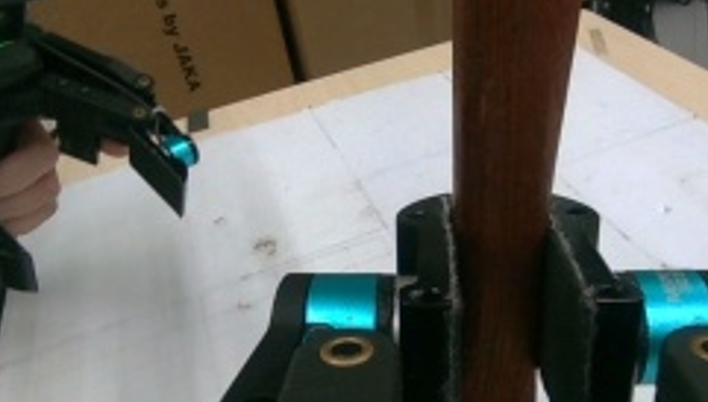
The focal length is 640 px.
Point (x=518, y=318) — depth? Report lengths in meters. I'd estimate 0.091 meters.
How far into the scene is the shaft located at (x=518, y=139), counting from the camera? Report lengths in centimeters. 8.2 centimeters or so.
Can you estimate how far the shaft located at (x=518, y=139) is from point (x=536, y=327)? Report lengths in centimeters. Straight line: 2.9 centimeters.
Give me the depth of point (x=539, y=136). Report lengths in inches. The depth is 3.2 inches.
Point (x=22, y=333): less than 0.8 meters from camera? Yes.
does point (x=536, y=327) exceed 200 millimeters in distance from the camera No.
